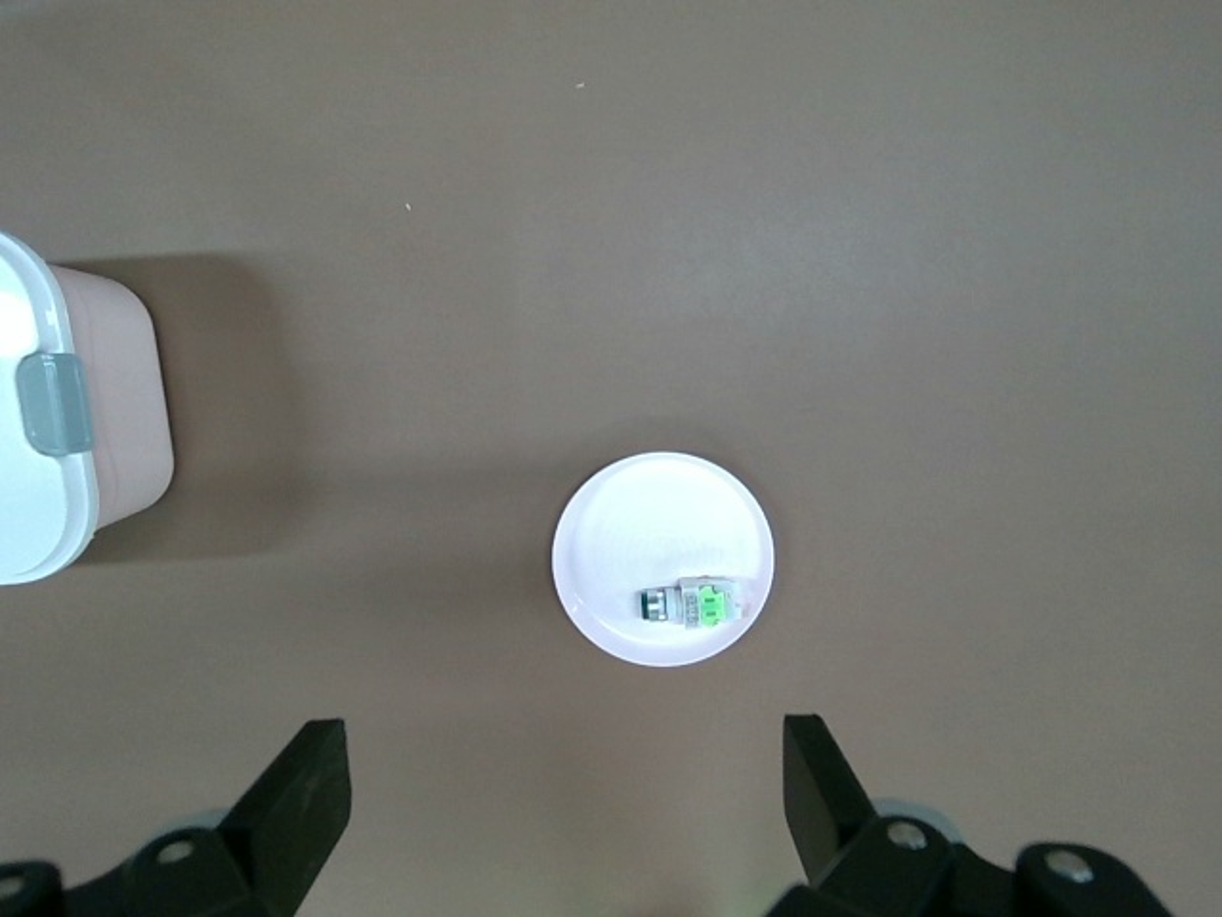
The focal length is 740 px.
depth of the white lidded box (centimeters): 48
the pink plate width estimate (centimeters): 19
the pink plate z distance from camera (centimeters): 62
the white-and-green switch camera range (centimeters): 62
